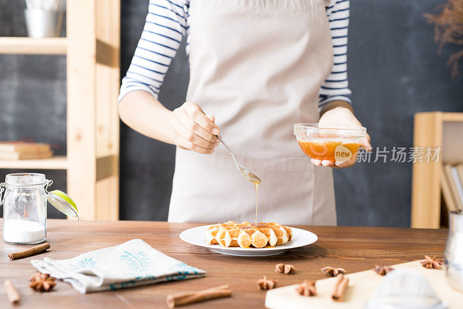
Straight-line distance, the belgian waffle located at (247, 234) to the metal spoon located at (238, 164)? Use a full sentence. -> The metal spoon located at (238, 164) lies at a distance from the belgian waffle located at (247, 234) of about 0.24 meters.
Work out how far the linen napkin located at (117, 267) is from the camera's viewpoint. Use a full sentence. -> The range from the camera to the linen napkin located at (117, 267) is 1.12 meters.
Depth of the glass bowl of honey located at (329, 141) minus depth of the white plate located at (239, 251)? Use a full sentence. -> Relative to the white plate located at (239, 251), the glass bowl of honey located at (329, 141) is further back by 0.19 meters.
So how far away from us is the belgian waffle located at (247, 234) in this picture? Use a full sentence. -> The estimated depth of the belgian waffle located at (247, 234) from the camera is 1.23 meters.
